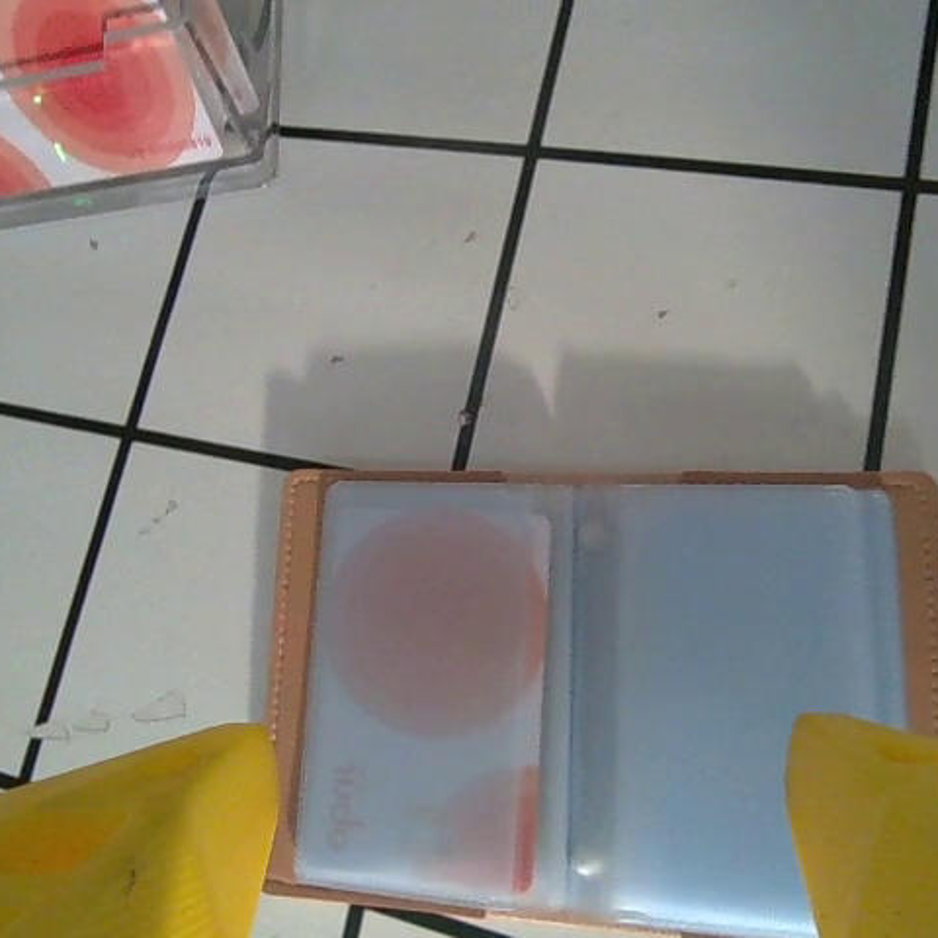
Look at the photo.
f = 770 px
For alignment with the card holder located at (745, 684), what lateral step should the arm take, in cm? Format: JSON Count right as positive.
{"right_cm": 5.0}
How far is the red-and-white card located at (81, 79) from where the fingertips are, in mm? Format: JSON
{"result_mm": 218}
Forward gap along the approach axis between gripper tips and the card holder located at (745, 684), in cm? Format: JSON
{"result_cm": 6.5}
